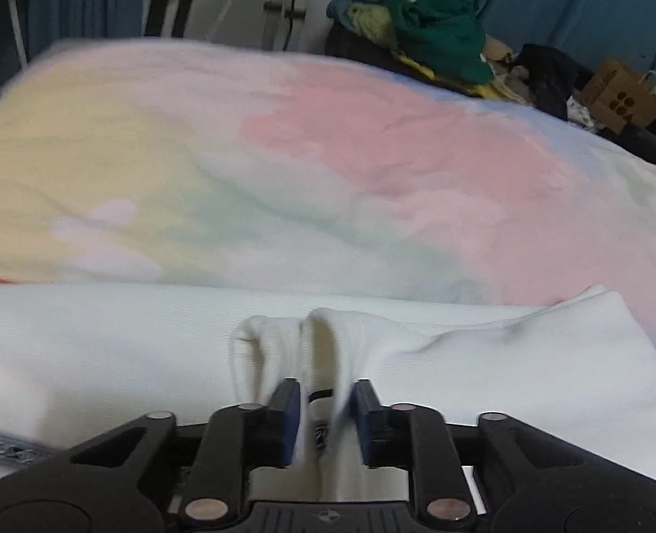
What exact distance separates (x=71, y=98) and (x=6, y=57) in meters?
1.665

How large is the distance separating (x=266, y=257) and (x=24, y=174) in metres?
0.192

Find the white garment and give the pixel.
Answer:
[464, 380]

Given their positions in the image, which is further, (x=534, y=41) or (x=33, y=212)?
(x=534, y=41)

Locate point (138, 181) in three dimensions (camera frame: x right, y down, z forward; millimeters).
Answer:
(-130, -60, 265)

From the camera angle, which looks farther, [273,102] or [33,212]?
[273,102]

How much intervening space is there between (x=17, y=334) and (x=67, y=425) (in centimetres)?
4.7

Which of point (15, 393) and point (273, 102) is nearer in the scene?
point (15, 393)

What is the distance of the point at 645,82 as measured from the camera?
4.475 feet

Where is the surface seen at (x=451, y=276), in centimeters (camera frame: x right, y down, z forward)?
(9.2, 0.7, 30.2)

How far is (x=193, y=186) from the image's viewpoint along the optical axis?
28.1cm

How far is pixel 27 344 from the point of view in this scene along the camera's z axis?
14.3 cm

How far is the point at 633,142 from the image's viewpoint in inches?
41.76

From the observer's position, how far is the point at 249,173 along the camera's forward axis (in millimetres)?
311

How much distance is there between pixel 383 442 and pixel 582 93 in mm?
2095

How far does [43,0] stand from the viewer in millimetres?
1137

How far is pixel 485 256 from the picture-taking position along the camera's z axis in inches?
13.13

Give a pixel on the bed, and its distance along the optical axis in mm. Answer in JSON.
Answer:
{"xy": [353, 153], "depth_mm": 375}

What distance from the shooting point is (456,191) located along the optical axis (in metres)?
0.385
